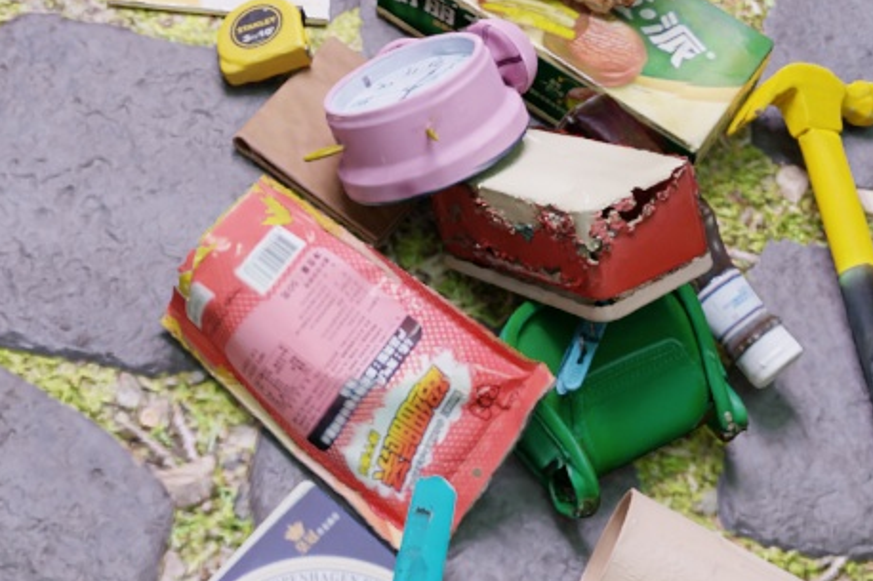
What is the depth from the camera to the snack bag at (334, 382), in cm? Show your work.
Edge pixels: (185, 260), (494, 474)
Physical span across the view: about 20.8 cm
Apparent span = sqrt((494 - 185)^2 + (474 - 260)^2) = 376 px
Focal length: about 1750 px
Depth = focal length * physical span / apparent span = 1750 * 20.8 / 376 = 96.8 cm
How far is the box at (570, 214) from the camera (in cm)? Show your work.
Edge pixels: (432, 200), (710, 258)
Physical span across the view: about 16.2 cm
Apparent span = sqrt((710 - 432)^2 + (258 - 200)^2) = 284 px
Depth = focal length * physical span / apparent span = 1750 * 16.2 / 284 = 99.8 cm
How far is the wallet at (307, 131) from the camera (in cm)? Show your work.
Edge pixels: (263, 103), (407, 214)
Physical span across the view: about 11.4 cm
Apparent span = sqrt((407 - 263)^2 + (214 - 103)^2) = 182 px
Depth = focal length * physical span / apparent span = 1750 * 11.4 / 182 = 109.6 cm
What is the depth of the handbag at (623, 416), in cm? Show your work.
Edge pixels: (516, 446), (723, 357)
Physical span across the view: about 12.8 cm
Apparent span = sqrt((723 - 516)^2 + (446 - 357)^2) = 225 px
Depth = focal length * physical span / apparent span = 1750 * 12.8 / 225 = 99.6 cm
